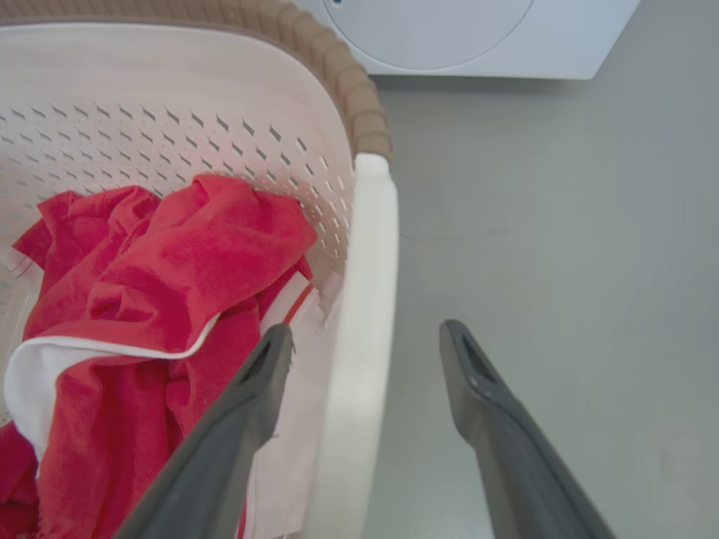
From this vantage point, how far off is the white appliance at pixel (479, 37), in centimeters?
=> 18.5cm
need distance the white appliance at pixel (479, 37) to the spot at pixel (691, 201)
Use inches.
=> 6.5in
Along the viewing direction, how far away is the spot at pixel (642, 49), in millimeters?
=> 237mm
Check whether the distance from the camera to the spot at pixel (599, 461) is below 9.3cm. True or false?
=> false
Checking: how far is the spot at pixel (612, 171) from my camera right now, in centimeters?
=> 22.5cm
